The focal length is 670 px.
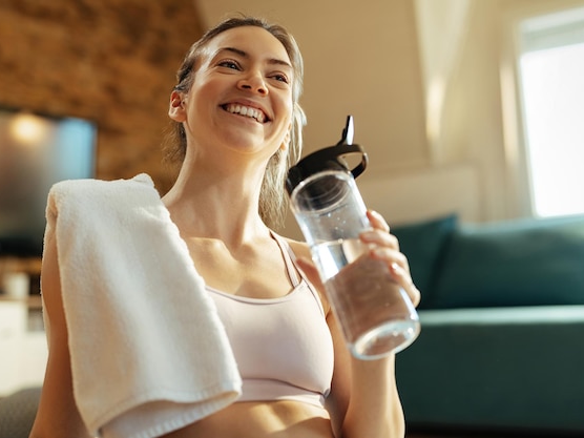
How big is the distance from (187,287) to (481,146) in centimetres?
327

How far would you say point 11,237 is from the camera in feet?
11.7

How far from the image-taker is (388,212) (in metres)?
3.93

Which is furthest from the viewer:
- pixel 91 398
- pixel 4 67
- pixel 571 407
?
pixel 4 67

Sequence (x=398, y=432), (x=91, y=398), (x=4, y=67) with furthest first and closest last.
(x=4, y=67) > (x=398, y=432) > (x=91, y=398)

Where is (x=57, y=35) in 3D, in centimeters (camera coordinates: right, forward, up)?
(-136, 385, 106)

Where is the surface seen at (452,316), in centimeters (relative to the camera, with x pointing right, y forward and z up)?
(59, 246, -36)

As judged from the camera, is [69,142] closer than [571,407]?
No

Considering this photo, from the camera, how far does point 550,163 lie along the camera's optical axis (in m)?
3.65

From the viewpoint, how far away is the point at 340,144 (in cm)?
74

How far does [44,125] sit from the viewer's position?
3734 mm

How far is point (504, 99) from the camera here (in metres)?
3.72

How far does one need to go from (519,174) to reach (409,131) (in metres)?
0.65

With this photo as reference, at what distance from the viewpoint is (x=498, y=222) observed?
363 centimetres

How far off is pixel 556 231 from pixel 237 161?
218 cm

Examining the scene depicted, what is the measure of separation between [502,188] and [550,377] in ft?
5.61

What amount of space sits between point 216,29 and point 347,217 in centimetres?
47

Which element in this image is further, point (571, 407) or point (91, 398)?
point (571, 407)

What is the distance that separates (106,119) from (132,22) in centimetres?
66

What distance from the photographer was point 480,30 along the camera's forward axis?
12.5ft

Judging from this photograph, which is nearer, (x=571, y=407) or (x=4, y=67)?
(x=571, y=407)

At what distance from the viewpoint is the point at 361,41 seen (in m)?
3.70

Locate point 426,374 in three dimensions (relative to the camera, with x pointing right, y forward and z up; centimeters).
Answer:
(49, 240, -56)
